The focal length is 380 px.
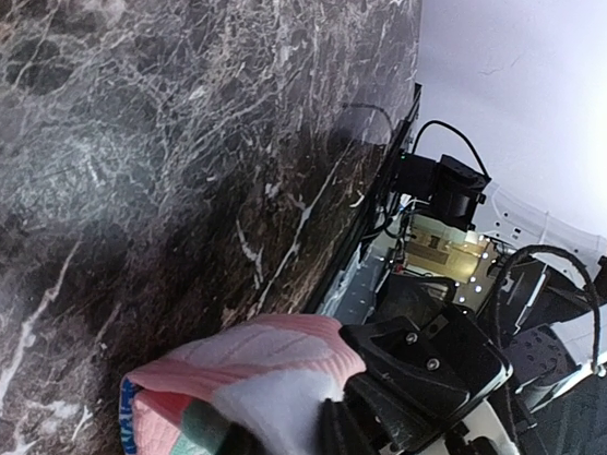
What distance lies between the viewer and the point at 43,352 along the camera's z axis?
99 mm

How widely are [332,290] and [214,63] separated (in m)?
0.345

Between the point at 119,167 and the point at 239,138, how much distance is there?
0.071 meters

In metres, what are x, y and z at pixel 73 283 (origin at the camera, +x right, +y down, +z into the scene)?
(-0.075, 0.019, 0.106)

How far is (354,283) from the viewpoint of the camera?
1.818 ft

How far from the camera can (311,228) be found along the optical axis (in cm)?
31.1

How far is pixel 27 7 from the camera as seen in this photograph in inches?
2.46

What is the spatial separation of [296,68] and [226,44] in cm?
6.9

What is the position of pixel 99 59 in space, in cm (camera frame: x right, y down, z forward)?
(-5.8, -4.8, 8.9)

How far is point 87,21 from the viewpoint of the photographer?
80 millimetres

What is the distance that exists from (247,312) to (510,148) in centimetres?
65.5

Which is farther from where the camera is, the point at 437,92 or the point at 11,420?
the point at 437,92

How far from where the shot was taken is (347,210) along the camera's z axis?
40.4cm

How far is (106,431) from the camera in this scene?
137mm

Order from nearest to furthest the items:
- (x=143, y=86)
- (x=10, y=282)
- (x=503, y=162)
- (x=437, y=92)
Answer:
(x=10, y=282)
(x=143, y=86)
(x=437, y=92)
(x=503, y=162)

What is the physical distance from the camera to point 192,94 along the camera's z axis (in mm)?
132

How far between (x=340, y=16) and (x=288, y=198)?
132 millimetres

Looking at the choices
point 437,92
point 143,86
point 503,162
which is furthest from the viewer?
point 503,162

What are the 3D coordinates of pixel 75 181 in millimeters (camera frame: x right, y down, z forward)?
(-67, -13, 97)

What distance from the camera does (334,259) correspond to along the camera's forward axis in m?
0.415

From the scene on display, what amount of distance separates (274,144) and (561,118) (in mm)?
638

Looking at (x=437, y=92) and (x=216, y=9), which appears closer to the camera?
(x=216, y=9)

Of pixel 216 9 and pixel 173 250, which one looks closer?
pixel 216 9
